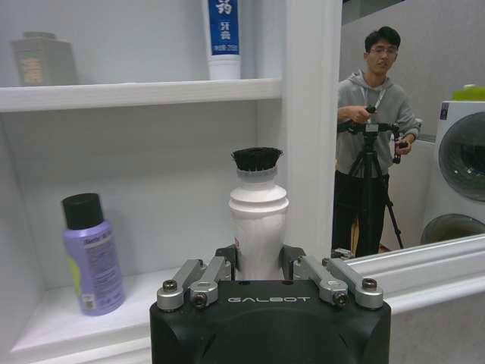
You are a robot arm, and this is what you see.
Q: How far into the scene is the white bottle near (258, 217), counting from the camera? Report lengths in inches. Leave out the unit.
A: 7.5
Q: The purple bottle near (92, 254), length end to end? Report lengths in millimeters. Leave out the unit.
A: 126
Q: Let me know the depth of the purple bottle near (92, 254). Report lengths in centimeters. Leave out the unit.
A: 28.5
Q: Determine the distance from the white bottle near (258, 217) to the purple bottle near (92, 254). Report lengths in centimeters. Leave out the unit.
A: 18.6
